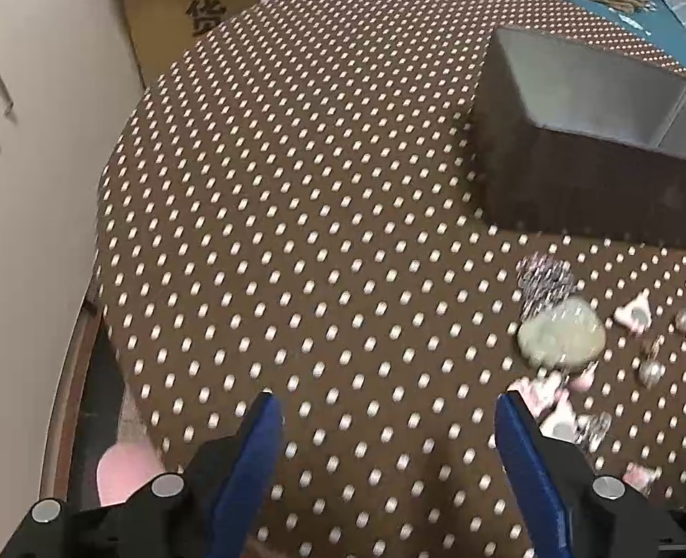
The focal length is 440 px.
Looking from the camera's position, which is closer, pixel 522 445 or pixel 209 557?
pixel 209 557

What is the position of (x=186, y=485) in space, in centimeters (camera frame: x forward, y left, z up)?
(7.5, 3.1, -3.9)

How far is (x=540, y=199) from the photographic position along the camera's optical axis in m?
0.19

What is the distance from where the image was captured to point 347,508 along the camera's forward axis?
14.8 cm

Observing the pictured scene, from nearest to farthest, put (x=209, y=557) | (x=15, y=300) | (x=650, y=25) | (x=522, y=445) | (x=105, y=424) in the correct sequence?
1. (x=209, y=557)
2. (x=522, y=445)
3. (x=15, y=300)
4. (x=105, y=424)
5. (x=650, y=25)

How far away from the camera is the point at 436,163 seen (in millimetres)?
240

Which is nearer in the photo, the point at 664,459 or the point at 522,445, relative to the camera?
the point at 522,445

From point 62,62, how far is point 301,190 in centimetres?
84.1

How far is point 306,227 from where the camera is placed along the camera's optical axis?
0.706ft

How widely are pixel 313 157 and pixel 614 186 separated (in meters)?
0.16

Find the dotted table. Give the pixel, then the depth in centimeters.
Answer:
(318, 253), 20.8 centimeters

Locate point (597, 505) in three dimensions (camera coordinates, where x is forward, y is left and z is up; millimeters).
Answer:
(63, -45, -42)

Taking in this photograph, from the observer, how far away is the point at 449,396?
17.1 cm

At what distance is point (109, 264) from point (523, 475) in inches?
8.03

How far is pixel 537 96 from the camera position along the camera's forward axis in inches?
9.53

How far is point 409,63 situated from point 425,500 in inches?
11.16

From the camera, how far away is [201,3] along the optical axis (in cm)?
86.4

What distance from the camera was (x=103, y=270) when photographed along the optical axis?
0.20 metres

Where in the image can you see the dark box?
[591, 167]
